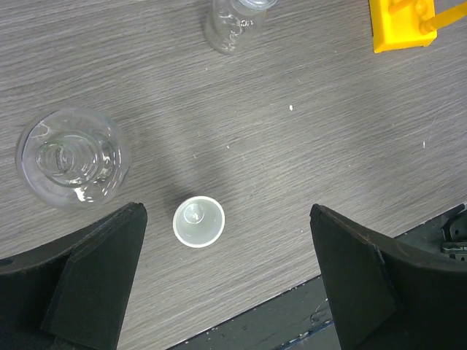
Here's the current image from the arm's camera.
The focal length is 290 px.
For alignment with the yellow holed rack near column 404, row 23, the direction of travel is right.
Moving straight along its axis, the tool tip reaches the level of the yellow holed rack after 24.8 cm.
